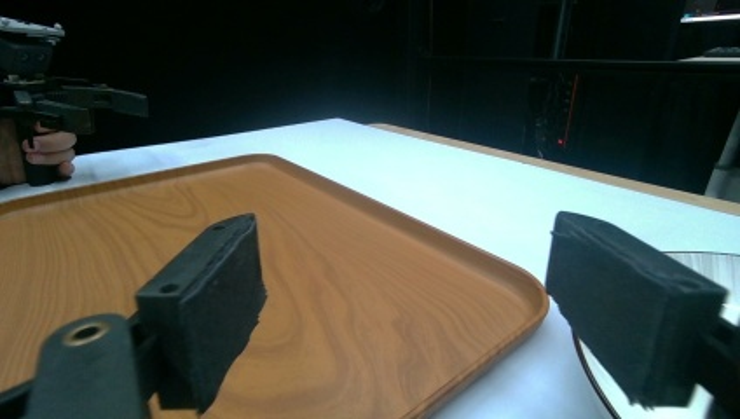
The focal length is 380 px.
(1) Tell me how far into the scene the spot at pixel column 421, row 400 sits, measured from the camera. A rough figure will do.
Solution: ~15 cm
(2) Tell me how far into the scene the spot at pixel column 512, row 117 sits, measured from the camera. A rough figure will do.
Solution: ~155 cm
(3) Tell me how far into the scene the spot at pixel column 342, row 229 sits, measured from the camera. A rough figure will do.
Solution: ~29 cm
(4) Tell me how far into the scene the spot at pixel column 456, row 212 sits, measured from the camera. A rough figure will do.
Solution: ~33 cm
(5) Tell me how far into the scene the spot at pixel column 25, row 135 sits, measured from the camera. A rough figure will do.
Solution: ~39 cm
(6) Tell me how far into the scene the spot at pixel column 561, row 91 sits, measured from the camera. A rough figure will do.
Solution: ~188 cm
